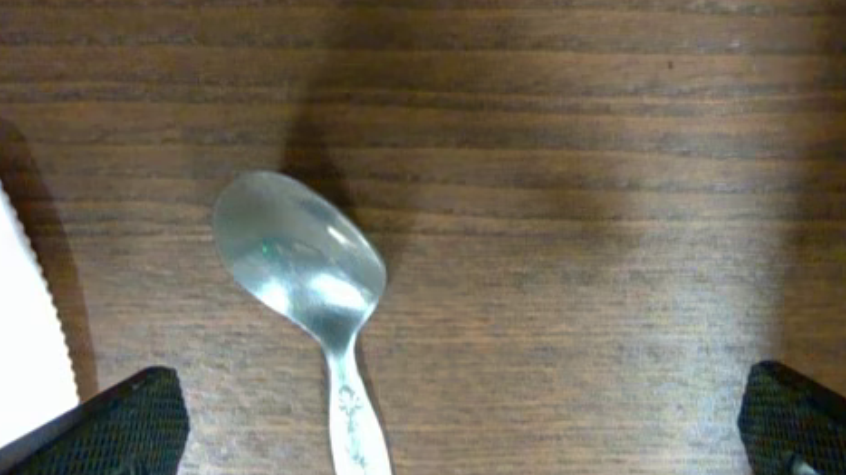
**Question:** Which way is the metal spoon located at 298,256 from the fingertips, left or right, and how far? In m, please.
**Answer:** 0.028 meters to the left

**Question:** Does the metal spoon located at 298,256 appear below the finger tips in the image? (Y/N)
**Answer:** N

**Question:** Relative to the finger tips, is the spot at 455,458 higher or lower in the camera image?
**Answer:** lower

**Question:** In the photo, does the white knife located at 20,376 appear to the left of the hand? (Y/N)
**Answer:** Y

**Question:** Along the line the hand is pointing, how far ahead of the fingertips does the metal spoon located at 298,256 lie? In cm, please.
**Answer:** 1.5 centimeters

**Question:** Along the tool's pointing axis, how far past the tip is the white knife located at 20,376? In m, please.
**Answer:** 0.020 meters

